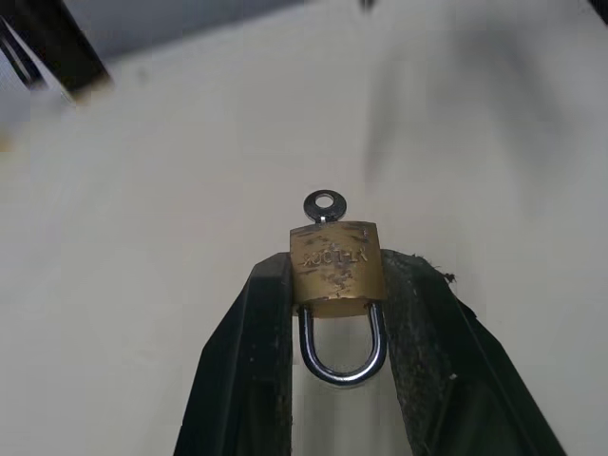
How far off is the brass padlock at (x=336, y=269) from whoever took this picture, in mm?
88 mm.
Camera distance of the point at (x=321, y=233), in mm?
94 mm.
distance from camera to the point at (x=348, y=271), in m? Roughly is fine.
0.09 m.
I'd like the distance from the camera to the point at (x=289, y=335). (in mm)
71 mm.
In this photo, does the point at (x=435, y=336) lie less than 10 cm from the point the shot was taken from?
Yes.
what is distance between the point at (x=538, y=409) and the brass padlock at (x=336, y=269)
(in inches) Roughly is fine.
2 in.
